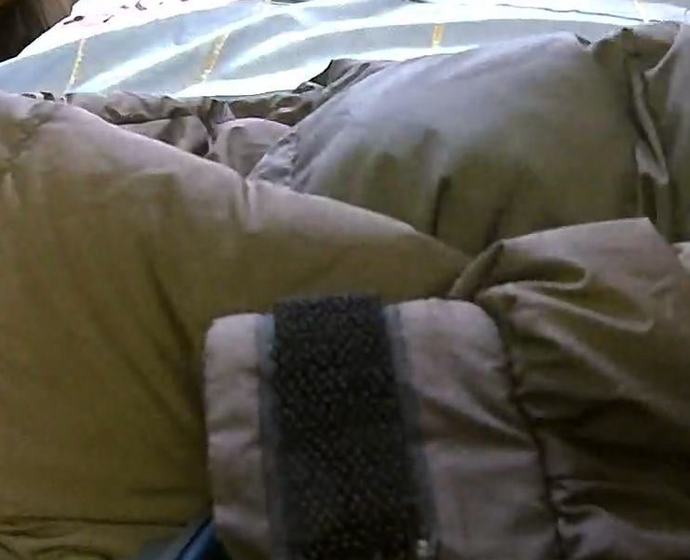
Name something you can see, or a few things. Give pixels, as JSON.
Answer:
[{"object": "black velcro strip", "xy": [346, 436]}]

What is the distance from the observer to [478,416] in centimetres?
8.1

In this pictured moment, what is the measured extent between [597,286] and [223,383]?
0.060 metres

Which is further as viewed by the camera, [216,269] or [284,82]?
[284,82]

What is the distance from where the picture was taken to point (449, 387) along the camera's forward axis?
3.25 inches

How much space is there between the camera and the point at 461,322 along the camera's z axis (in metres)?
0.087

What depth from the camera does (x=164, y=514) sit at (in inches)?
4.26

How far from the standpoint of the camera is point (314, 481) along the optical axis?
0.245 feet

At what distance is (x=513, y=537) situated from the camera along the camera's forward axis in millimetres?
75

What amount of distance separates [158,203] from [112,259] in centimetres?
1.4

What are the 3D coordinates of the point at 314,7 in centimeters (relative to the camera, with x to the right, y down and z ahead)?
(-3.5, -21.8, 42.9)

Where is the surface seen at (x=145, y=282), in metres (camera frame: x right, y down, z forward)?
(-0.039, 0.000, 0.107)

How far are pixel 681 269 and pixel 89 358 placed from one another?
0.360ft

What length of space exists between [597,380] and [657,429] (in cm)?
1.3

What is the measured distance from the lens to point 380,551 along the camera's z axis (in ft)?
0.224

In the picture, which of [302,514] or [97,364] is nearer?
[302,514]

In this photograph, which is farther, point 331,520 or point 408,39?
point 408,39

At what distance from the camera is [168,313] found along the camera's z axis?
0.350 feet
